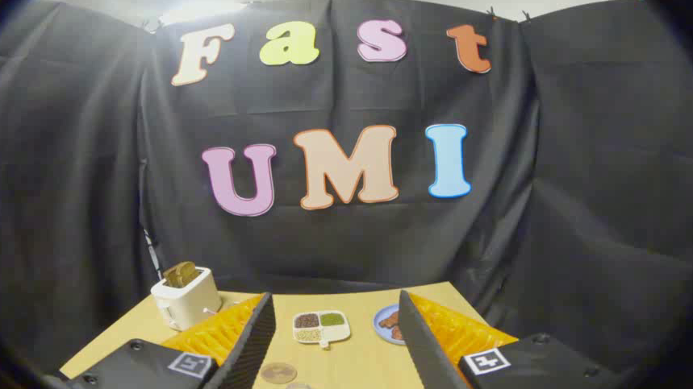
[INFO] distance camera to the spot at pixel (231, 93): 0.88 m
[INFO] pixel of the blue plate: (388, 324)
[INFO] camera range to the spot at pixel (530, 132): 0.86 m
[INFO] white divided dish (x, y): (320, 328)
